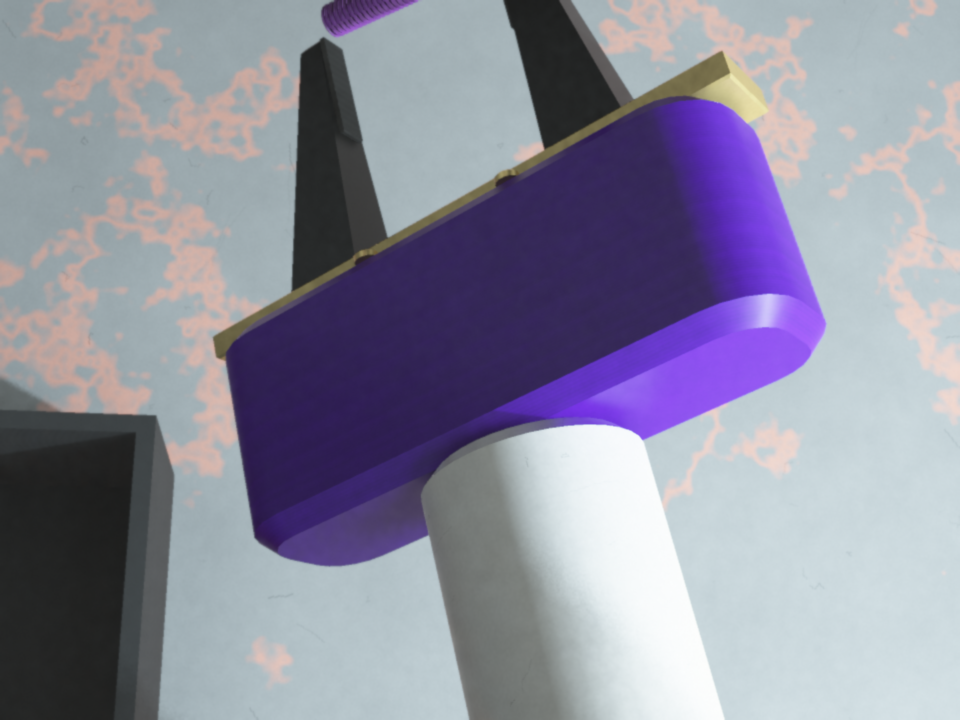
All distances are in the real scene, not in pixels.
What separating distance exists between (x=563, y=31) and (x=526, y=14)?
11 mm

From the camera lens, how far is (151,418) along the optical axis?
16.96 inches

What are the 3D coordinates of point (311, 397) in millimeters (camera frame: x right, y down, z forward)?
(-32, 7, 281)

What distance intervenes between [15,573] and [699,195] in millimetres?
318

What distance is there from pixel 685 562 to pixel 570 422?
0.27m

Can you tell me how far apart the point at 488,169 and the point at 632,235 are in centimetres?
30.9

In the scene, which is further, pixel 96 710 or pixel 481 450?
pixel 96 710

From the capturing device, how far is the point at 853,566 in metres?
0.52

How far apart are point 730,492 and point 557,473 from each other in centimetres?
28.9

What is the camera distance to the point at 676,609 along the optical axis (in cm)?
24.6

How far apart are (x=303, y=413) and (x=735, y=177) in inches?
3.67

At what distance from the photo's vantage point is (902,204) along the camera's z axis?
57.1cm

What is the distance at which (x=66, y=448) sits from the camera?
447 mm

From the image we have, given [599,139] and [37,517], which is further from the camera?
[37,517]

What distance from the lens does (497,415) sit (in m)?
0.26

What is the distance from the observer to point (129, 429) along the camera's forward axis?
429mm

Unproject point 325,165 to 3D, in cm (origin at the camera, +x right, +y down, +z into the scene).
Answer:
(-3.3, -4.1, 31.1)

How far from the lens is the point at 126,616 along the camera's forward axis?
412mm

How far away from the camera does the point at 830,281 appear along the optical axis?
21.91 inches

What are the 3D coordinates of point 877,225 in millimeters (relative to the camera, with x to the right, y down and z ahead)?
(154, -52, 567)

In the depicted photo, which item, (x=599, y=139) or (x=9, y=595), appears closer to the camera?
(x=599, y=139)
